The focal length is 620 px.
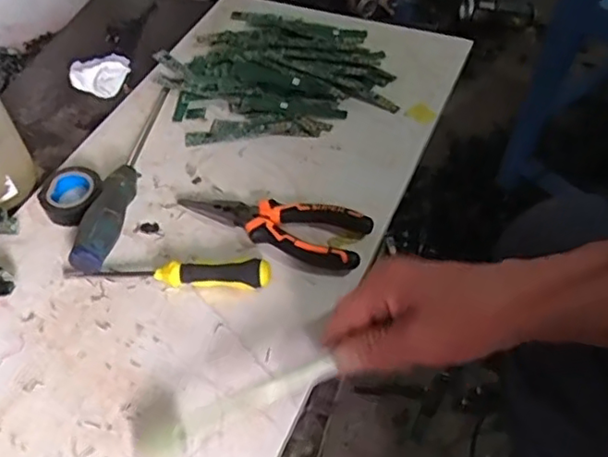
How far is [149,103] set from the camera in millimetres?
612

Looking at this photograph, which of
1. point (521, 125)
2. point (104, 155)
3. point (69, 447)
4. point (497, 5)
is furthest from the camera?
point (497, 5)

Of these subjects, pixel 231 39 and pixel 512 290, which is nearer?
pixel 512 290

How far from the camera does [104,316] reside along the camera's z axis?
0.458 meters

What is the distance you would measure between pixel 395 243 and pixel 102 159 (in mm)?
559

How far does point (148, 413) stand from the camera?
16.06 inches

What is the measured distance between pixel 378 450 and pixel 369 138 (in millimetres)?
458

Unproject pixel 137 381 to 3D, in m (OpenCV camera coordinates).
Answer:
(-0.113, 0.104, 0.423)

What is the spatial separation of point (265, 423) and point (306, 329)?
0.075 meters

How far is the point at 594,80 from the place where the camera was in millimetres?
1057

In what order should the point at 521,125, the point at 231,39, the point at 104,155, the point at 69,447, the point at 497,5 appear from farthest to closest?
the point at 497,5 → the point at 521,125 → the point at 231,39 → the point at 104,155 → the point at 69,447

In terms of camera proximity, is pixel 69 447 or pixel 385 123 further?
pixel 385 123

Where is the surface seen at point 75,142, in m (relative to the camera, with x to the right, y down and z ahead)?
(-0.219, -0.083, 0.597)

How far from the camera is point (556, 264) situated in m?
0.345

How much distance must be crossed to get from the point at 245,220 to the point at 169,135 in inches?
5.45

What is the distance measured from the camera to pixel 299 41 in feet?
2.074

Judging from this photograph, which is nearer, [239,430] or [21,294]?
[239,430]

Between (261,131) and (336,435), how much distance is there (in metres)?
0.460

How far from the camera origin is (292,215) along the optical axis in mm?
500

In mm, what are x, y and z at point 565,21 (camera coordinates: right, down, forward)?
(484, -383, 1158)

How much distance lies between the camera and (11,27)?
4.077 ft

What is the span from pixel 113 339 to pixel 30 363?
5.7cm

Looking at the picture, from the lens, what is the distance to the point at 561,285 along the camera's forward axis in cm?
33.9
